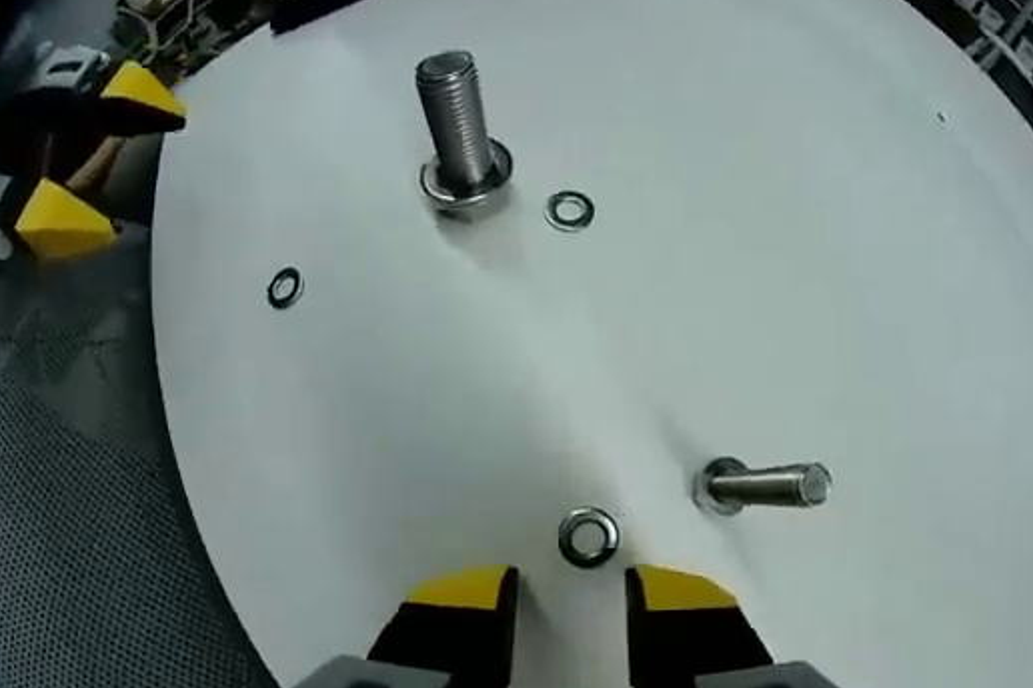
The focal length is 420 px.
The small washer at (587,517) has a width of 2 cm.
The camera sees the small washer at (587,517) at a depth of 13 cm.
